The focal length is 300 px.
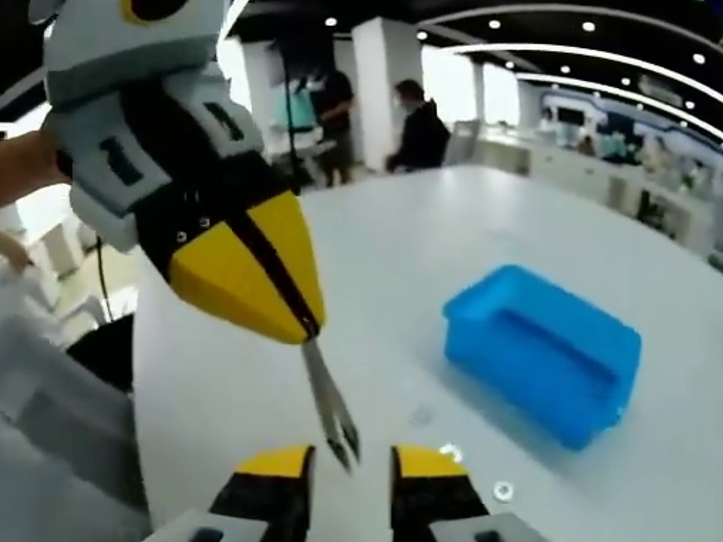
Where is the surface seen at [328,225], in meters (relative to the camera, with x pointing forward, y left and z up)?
(0.582, 0.065, 0.089)

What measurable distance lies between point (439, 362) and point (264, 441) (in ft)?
0.558

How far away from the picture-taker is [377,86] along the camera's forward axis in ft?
9.578

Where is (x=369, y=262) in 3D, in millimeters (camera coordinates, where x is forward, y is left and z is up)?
(440, -11, 12)

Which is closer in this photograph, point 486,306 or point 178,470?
point 178,470

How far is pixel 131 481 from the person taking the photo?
145mm

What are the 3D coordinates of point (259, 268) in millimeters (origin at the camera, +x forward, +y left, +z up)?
(94, 33, 1)

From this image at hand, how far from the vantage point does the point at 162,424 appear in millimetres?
203

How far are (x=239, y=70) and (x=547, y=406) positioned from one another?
130.49 inches

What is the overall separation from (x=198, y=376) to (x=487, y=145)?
2.786 m

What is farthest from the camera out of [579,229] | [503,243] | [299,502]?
[579,229]

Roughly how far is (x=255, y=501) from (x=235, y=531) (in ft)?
0.046

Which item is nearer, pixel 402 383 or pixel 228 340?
pixel 402 383

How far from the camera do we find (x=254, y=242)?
0.329 ft

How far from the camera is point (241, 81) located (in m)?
2.410

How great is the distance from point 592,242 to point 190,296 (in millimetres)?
675

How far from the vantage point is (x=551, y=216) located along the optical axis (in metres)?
0.612

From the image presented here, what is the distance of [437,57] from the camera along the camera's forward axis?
10.550 feet

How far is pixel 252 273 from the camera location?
9.2 centimetres

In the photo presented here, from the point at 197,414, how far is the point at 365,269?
0.934ft

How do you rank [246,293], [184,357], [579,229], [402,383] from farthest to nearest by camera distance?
[579,229] > [184,357] > [402,383] > [246,293]

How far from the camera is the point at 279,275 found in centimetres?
10.2

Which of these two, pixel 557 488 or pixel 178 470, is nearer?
pixel 557 488
